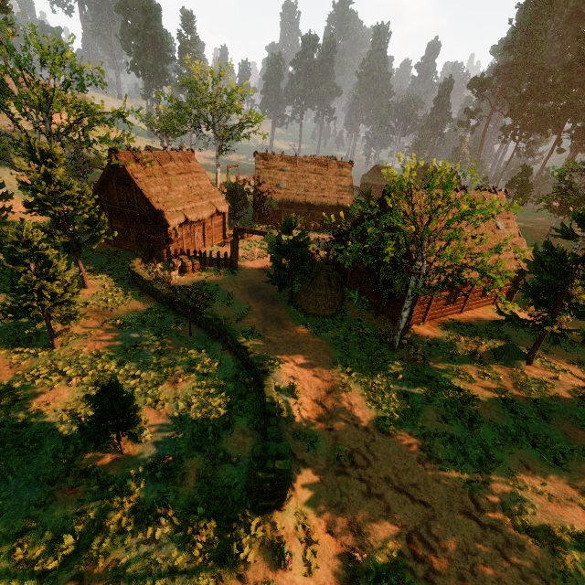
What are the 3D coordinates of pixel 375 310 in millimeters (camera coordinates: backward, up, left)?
(-20562, -1253, -5815)

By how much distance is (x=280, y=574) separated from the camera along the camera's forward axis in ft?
25.7

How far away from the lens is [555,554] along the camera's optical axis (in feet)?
28.9

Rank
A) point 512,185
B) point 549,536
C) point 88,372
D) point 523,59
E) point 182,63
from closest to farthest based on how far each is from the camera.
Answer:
1. point 549,536
2. point 88,372
3. point 512,185
4. point 523,59
5. point 182,63

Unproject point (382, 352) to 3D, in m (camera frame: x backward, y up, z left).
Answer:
(-16.88, -3.45, -5.19)

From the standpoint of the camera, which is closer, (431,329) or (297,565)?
(297,565)

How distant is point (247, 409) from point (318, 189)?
30.1 m

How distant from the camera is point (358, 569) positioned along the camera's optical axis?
28.0 feet

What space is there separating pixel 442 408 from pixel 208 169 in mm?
70306

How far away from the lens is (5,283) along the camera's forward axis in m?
19.1

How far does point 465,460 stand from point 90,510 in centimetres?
1317

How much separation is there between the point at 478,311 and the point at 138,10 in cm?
10410

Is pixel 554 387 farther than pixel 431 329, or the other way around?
pixel 431 329

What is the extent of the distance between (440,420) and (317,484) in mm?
6247

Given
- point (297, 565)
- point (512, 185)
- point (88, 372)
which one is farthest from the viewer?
point (512, 185)

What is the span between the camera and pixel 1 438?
10359 millimetres

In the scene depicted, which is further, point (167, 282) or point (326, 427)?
point (167, 282)

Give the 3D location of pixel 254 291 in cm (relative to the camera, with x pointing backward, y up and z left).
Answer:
(-2162, 10, 280)

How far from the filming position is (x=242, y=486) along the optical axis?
9.77 m

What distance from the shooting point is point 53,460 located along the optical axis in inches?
399

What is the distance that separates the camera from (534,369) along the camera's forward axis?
15953 millimetres

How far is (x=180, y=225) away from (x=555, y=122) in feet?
219

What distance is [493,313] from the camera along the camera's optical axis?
22.0m
